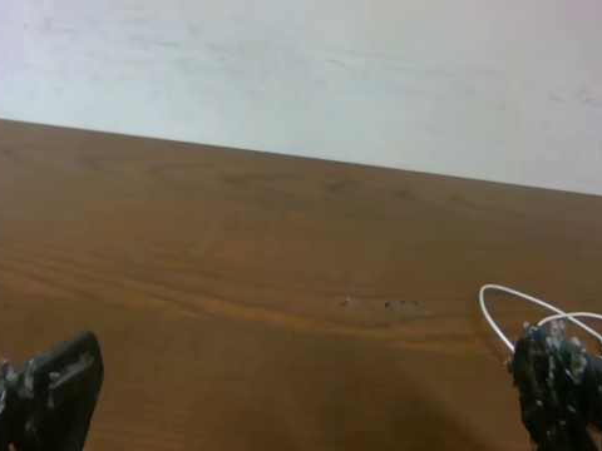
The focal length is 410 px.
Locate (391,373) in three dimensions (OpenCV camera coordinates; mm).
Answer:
(66, 108, 297)

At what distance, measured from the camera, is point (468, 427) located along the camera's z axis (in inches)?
10.46

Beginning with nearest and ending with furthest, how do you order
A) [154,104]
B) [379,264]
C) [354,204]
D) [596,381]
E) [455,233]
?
[596,381], [379,264], [455,233], [354,204], [154,104]

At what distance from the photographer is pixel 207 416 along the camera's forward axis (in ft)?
0.84

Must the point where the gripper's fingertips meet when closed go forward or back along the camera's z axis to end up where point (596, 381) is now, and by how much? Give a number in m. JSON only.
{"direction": "back", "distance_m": 0.025}

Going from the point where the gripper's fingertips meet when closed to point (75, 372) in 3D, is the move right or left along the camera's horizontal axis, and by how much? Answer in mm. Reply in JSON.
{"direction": "left", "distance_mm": 46}

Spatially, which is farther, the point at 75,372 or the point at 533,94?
the point at 533,94

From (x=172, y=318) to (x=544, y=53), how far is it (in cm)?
54.3

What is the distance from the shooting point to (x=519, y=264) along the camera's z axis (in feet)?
1.42

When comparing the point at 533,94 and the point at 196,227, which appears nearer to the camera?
the point at 196,227

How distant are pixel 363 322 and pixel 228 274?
127 mm

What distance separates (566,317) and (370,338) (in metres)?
0.19

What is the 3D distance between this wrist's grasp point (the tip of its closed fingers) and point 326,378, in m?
0.21

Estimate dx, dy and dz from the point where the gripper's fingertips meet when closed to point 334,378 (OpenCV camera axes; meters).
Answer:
(0.024, 0.075, 0.194)

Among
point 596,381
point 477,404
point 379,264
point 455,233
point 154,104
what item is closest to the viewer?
point 596,381

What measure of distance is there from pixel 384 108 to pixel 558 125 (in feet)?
0.80

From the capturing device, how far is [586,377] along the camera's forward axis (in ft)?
0.23

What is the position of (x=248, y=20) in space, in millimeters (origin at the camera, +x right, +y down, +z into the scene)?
(-67, -267, 525)

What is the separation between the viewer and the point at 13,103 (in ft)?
2.03

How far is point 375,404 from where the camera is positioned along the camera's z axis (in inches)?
10.80

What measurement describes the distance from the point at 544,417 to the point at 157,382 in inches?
9.75

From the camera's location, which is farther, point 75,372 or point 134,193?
point 134,193

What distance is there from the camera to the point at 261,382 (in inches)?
11.02

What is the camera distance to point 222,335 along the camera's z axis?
1.025ft

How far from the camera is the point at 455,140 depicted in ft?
1.91

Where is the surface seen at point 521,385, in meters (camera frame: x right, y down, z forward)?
(0.050, 0.036, 0.092)

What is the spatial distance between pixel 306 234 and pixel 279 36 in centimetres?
27.7
